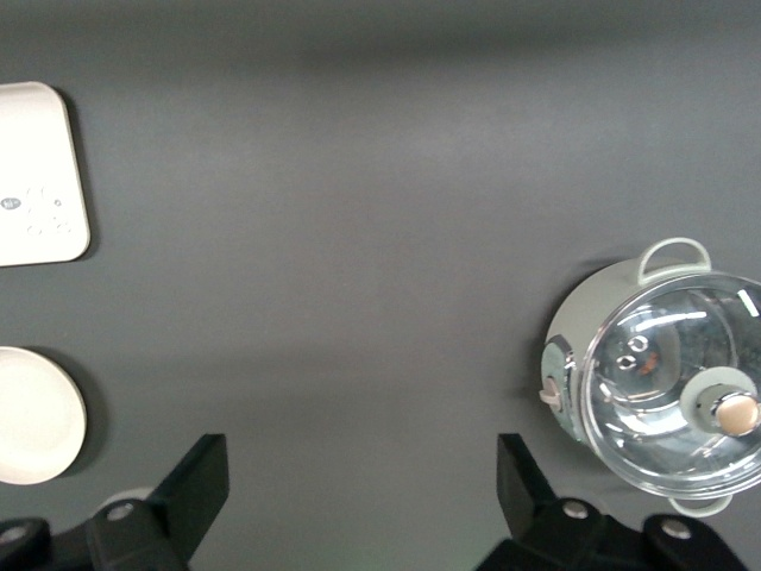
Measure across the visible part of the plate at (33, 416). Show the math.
Real size ≈ 18.2 cm
Edge pixels: (43, 356), (43, 482)
Size in the image = 482 - 356 = 126 px
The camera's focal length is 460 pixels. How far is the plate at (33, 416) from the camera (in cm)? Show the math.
Distance = focal length × real size / size in the image = 460 × 18.2 / 126 = 66.4 cm
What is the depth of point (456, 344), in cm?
60.6
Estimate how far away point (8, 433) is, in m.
0.650
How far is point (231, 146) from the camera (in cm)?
57.7
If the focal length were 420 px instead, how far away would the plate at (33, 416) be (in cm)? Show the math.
Distance = focal length × real size / size in the image = 420 × 18.2 / 126 = 60.7 cm
